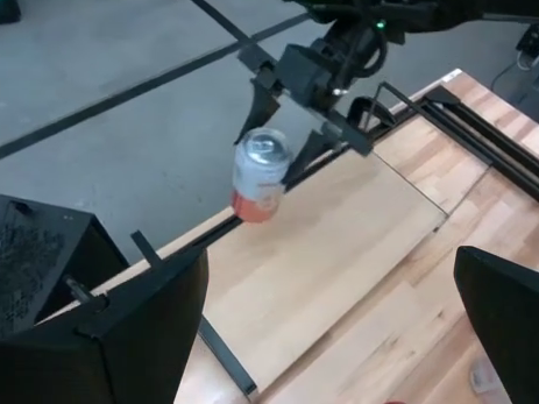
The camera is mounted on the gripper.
Input: What depth does the camera see the can @ column 262, row 149 at?
Output: 425mm
Input: How about the can @ column 262, row 149, does it exceed 40mm across?
Output: yes
Input: Can you estimate how long the can @ column 262, row 149 is?
Output: 115mm
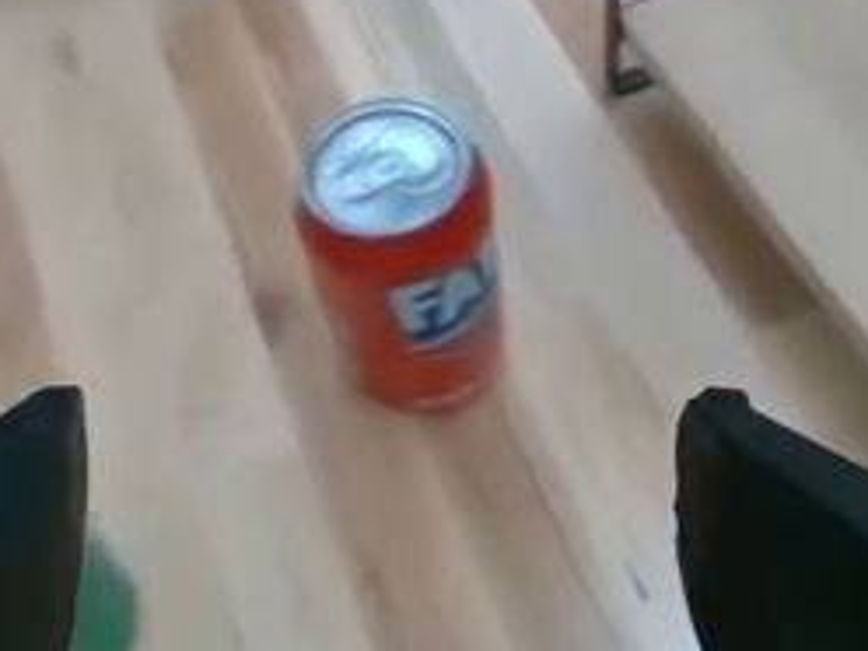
Input: What depth does the camera see the red can @ column 393, row 204 at?
Output: 353mm
Input: How about the red can @ column 393, row 204, does it exceed 30mm across?
Output: yes
